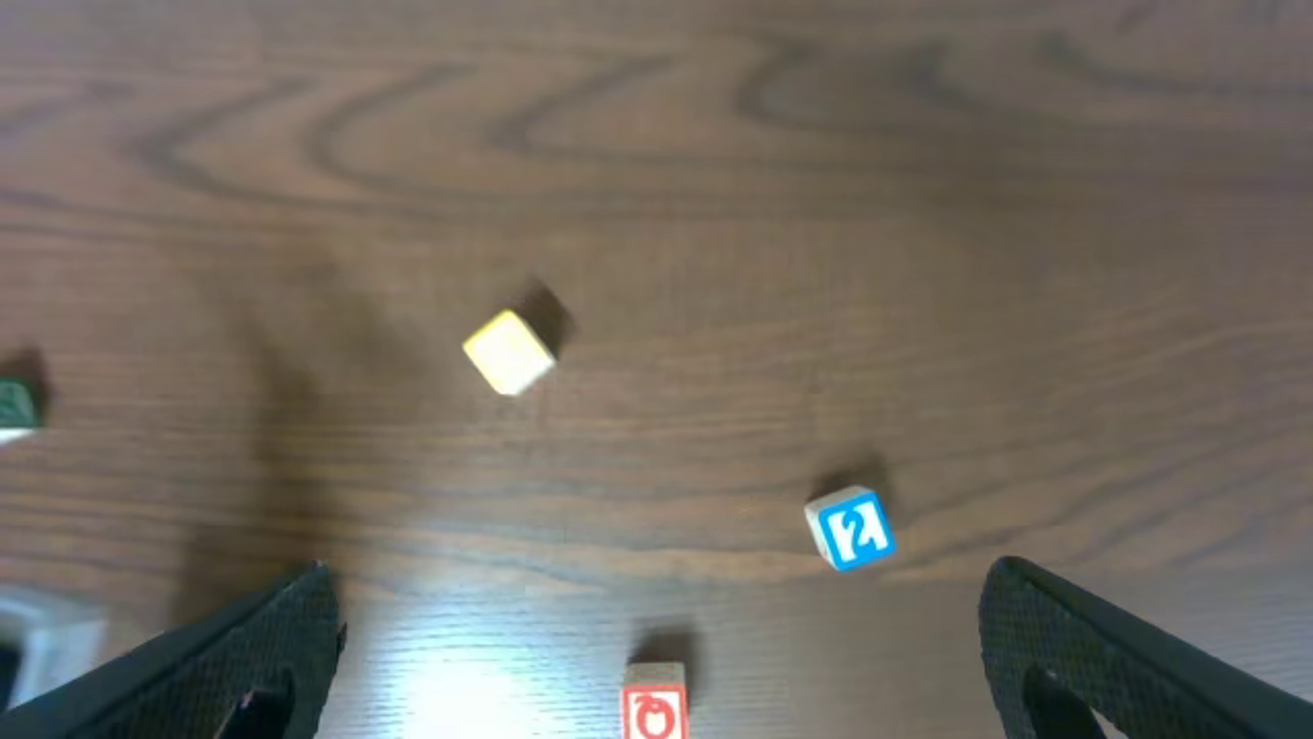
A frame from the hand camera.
How far away does the block at 846,514 sit from the point where this was shot? (Unit: cm) -> About 31.1 cm
Verify: width of the block at 846,514 > 2 cm? Answer yes or no. -> Yes
